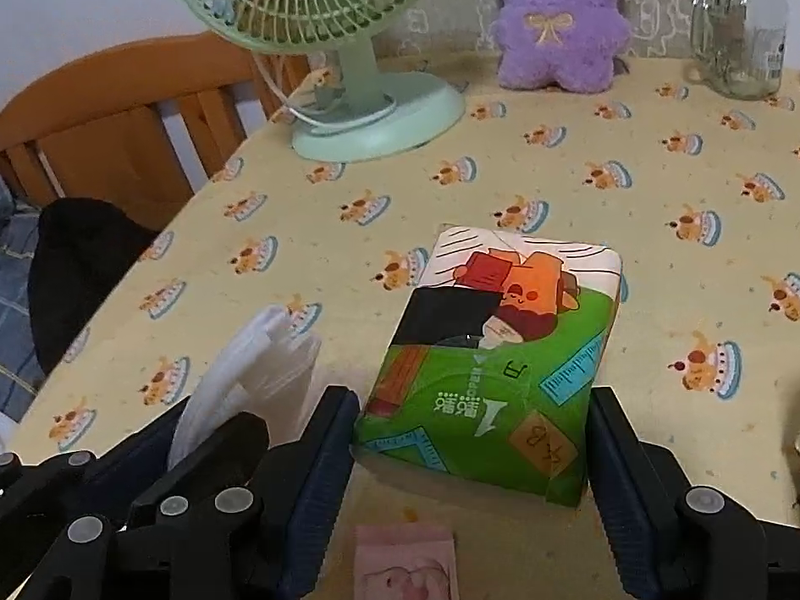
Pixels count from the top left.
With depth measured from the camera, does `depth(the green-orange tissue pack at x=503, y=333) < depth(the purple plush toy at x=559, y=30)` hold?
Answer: yes
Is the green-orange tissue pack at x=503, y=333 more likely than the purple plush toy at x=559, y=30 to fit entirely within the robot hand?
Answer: yes
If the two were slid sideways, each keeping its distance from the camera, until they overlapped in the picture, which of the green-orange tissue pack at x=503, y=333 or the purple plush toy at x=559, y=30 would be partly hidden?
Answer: the purple plush toy
